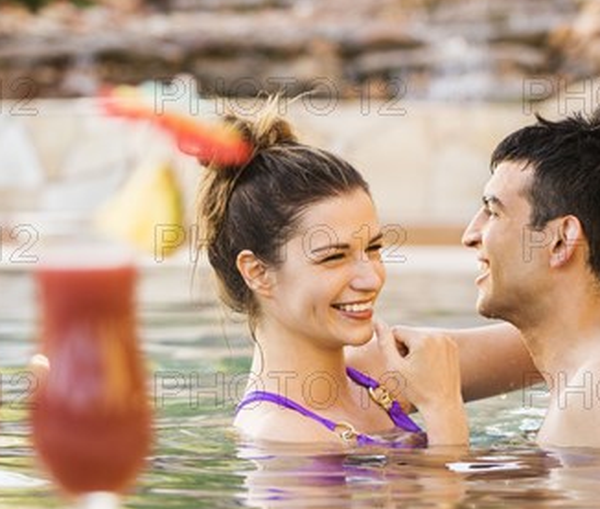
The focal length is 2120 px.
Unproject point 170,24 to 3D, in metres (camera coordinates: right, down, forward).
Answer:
(-1.08, -1.92, 17.64)

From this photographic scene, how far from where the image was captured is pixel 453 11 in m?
17.7

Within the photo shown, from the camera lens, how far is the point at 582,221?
479 cm

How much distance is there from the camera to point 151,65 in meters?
16.7

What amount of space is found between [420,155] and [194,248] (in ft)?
27.2

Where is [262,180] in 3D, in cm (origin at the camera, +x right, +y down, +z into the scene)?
(-9, -17, 490)

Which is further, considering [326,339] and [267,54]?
[267,54]

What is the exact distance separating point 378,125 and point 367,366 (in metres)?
8.30

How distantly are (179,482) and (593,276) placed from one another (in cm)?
106

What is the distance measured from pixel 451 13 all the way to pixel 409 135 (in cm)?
433

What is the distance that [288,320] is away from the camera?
4.88 metres

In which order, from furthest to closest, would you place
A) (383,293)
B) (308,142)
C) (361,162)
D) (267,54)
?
(267,54)
(361,162)
(383,293)
(308,142)

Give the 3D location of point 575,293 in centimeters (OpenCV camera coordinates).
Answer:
(63, 9, 483)

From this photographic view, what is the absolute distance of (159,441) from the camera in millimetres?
5406

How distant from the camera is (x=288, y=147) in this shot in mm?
4926

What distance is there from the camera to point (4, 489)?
4551 millimetres

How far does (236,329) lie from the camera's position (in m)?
8.36

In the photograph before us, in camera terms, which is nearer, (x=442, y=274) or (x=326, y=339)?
(x=326, y=339)

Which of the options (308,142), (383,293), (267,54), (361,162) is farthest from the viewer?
(267,54)

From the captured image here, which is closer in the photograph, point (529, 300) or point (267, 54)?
point (529, 300)

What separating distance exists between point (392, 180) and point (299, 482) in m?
9.01

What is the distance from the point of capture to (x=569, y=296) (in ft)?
15.9

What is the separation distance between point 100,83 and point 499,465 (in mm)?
11989
